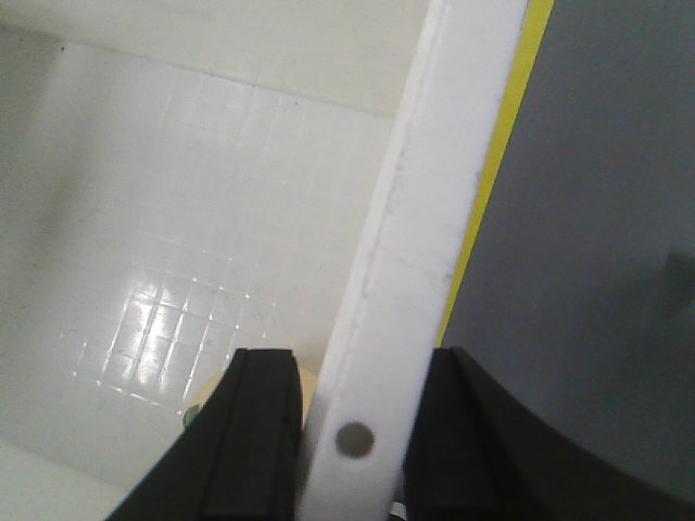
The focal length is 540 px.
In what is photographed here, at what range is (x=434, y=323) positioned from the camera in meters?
0.08

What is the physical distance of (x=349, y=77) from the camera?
282 millimetres

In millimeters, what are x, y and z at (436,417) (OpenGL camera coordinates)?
(15, -29, -91)

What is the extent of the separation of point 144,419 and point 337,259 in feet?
0.54

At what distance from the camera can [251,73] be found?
32.3 centimetres

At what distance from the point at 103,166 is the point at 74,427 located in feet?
0.61

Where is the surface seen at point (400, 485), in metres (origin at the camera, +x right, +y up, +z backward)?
(0.008, -0.037, -0.082)

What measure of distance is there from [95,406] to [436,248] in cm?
36.2

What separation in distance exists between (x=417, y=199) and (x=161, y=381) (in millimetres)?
321

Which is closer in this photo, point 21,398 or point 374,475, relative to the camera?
point 374,475

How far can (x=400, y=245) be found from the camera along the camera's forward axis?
83 mm

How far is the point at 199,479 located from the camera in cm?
7.2

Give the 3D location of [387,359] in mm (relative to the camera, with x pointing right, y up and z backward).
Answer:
(6, -17, -80)

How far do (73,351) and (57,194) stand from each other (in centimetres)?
12.4

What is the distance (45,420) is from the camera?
386 mm

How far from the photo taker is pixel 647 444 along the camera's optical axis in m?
0.99

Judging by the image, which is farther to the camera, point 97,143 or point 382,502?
point 97,143

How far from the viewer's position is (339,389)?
79mm

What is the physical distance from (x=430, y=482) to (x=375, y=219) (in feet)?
0.13

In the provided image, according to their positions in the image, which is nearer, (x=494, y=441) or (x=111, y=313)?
(x=494, y=441)

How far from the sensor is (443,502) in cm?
7.5
